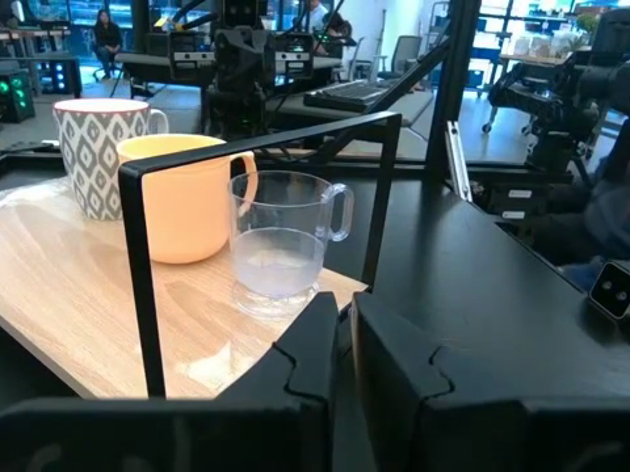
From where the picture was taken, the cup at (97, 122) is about 37.3 cm away.
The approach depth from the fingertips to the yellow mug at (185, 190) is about 21.1 cm.
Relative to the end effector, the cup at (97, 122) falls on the left.
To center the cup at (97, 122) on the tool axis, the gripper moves 19.5 cm to the left and 2.6 cm up.
